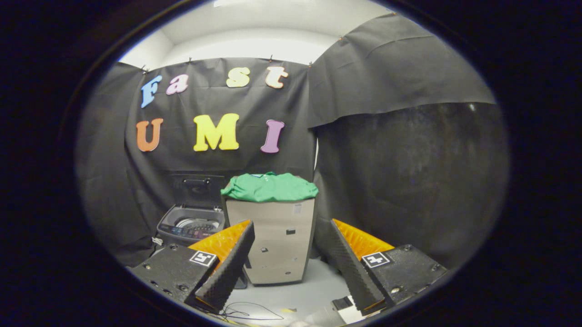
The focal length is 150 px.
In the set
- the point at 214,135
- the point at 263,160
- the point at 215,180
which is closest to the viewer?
the point at 215,180

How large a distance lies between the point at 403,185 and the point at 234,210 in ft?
2.312

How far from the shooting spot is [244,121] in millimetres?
1052

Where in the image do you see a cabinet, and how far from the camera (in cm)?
(278, 245), 61.9 cm

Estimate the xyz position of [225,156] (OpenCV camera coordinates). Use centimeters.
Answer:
(-53.9, -11.6, 106.9)

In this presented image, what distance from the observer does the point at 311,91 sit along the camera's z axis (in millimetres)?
1094

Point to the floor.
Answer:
(318, 282)

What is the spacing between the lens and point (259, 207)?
0.539m

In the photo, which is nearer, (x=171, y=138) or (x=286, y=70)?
(x=171, y=138)

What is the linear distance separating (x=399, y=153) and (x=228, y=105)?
117.2 cm

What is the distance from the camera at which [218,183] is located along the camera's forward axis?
0.778 meters

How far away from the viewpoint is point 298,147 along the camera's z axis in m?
1.244

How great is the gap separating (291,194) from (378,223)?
1.643 ft

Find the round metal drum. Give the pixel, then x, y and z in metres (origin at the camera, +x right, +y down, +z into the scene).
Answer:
[196,223], at (-0.631, 0.399, 0.743)

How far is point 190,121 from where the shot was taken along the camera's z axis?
885 mm

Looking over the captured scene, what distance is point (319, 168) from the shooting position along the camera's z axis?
1229 mm

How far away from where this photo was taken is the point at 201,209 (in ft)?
2.564

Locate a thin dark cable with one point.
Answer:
[254,311]

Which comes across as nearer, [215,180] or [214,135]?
[215,180]

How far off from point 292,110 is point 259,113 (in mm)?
285

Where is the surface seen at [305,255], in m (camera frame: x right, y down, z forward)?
(0.055, 0.526, 0.674)
